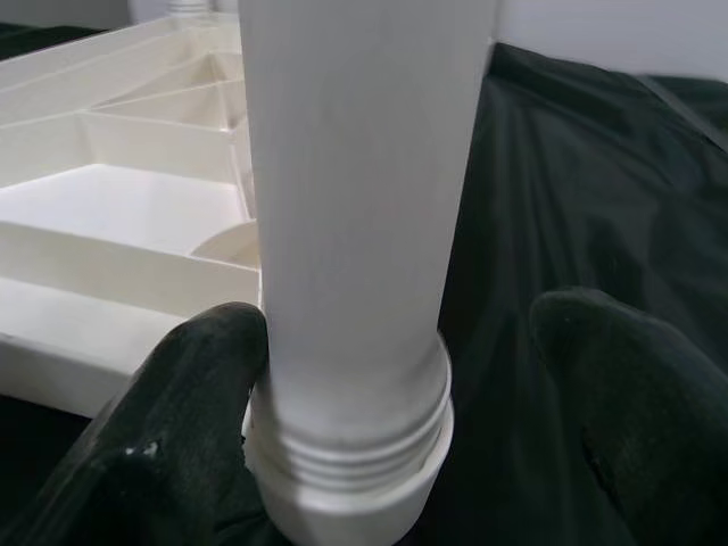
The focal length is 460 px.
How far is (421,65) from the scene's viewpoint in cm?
6.1

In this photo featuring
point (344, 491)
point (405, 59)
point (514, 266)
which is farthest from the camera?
point (514, 266)

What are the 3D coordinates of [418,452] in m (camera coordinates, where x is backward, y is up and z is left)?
(-0.096, -0.039, -0.012)

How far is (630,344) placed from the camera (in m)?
0.071

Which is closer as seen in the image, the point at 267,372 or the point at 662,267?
the point at 267,372

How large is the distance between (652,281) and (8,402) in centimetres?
27.4

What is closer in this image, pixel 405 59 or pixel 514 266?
pixel 405 59

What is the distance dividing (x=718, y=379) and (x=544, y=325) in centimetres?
3.3

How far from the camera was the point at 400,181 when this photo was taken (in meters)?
0.068

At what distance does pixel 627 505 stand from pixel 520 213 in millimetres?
225

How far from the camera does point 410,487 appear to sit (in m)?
0.094

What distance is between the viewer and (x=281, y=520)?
0.097 m

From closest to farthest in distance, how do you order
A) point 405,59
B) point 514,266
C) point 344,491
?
point 405,59
point 344,491
point 514,266

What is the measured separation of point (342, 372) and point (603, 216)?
247 mm

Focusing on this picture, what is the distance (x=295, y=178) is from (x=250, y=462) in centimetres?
6.4

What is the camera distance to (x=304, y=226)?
7.3 centimetres

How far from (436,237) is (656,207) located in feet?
0.909

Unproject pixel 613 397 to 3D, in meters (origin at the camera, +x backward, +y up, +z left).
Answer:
(-0.071, -0.020, -0.039)

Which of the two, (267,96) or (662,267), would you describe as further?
(662,267)

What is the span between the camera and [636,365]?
6.9 centimetres

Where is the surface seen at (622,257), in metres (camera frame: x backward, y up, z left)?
(-0.244, 0.006, -0.139)

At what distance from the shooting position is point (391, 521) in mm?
94

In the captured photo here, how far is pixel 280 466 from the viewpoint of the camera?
9.4 cm
